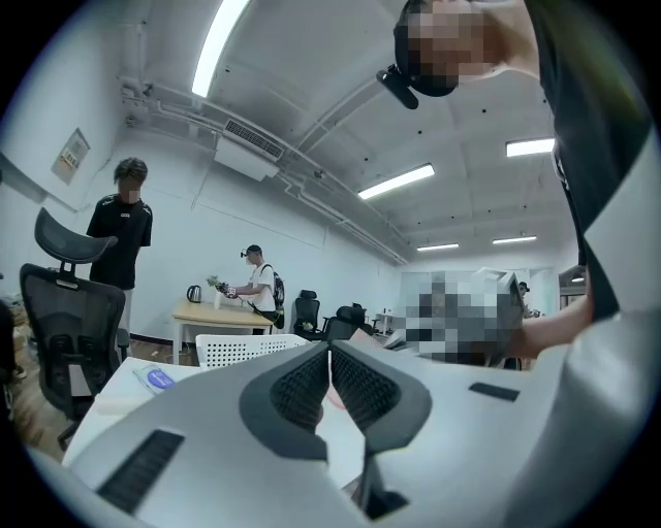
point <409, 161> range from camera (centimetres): 250.7
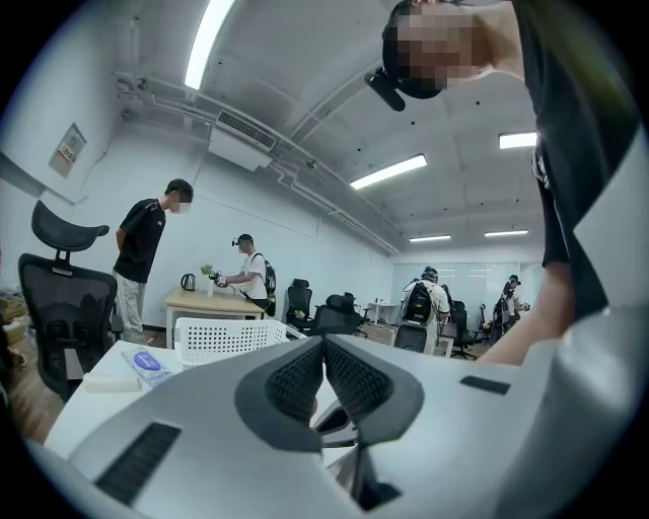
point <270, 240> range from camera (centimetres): 287.1
